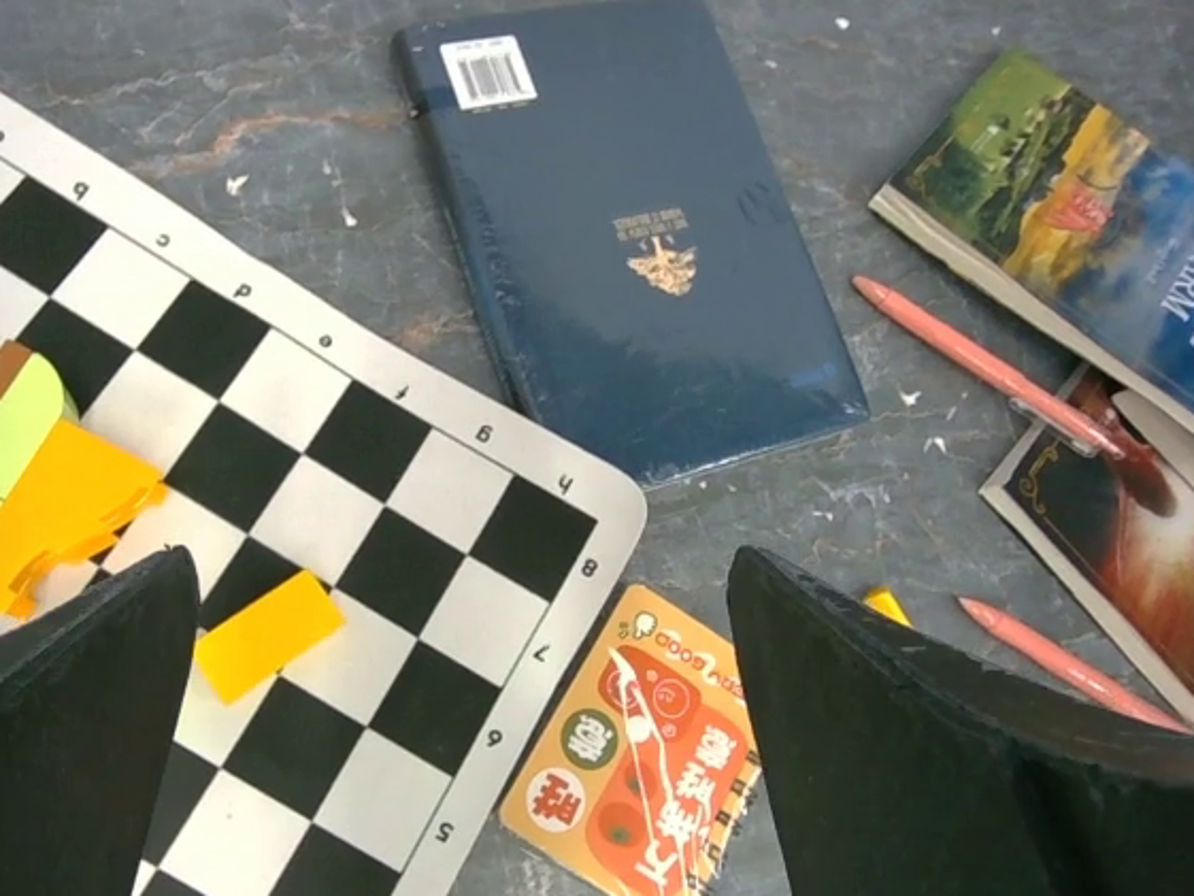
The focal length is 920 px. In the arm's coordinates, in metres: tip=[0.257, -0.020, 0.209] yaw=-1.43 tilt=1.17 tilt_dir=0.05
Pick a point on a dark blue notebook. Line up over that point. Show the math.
Dark blue notebook: at (656, 320)
Where the gripper would land: (344, 651)
Offset right in the picture: about 0.121 m
Offset up in the picture: about 0.134 m
Picture right, in the arm's axes = (cos(yaw), sin(yaw)) = (cos(-1.43), sin(-1.43)) = (0.140, -0.990)
Picture up, in the arm's axes = (-sin(yaw), cos(yaw)) = (0.990, 0.140)
Move = offset right * picture right + offset up * picture up = 0.121 * (0.140, -0.990) + 0.134 * (0.990, 0.140) = (0.150, -0.101) m
Goal = tip + move = (0.257, -0.020) + (0.150, -0.101) = (0.407, -0.121) m
Distance to move = sqrt(0.150^2 + (-0.101)^2) = 0.181 m
Already lined up (within 0.02 m)? 0.181 >= 0.02, so no
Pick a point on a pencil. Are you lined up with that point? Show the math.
Pencil: at (1007, 628)
Where the gripper would land: (344, 651)
Offset right in the picture: about 0.289 m
Offset up in the picture: about 0.013 m
Picture right, in the arm's axes = (cos(yaw), sin(yaw)) = (cos(-1.43), sin(-1.43)) = (0.140, -0.990)
Picture up, in the arm's axes = (-sin(yaw), cos(yaw)) = (0.990, 0.140)
Move = offset right * picture right + offset up * picture up = 0.289 * (0.140, -0.990) + 0.013 * (0.990, 0.140) = (0.053, -0.284) m
Goal = tip + move = (0.257, -0.020) + (0.053, -0.284) = (0.310, -0.304) m
Distance to move = sqrt(0.053^2 + (-0.284)^2) = 0.289 m
Lined up (within 0.02 m)? 0.289 >= 0.02, so no
